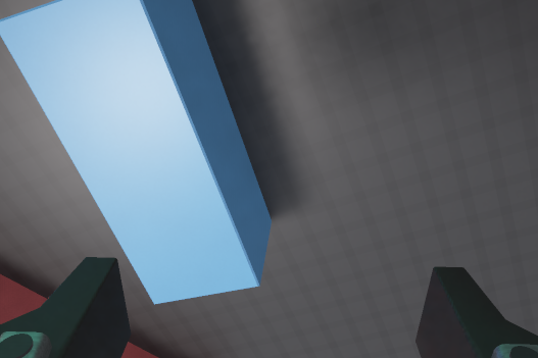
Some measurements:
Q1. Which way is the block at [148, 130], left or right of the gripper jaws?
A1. Should be left.

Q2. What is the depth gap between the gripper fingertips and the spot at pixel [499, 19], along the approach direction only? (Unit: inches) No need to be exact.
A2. About 4 in along the axis.

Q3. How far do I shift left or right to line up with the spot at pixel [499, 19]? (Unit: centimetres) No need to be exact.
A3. Close to 8 cm right.

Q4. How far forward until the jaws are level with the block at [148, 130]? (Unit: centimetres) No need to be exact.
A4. The block at [148, 130]: 7 cm.

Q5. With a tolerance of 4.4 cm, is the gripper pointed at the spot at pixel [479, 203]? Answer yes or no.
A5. no

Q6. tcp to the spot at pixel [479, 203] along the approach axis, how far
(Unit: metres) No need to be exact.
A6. 0.10 m.

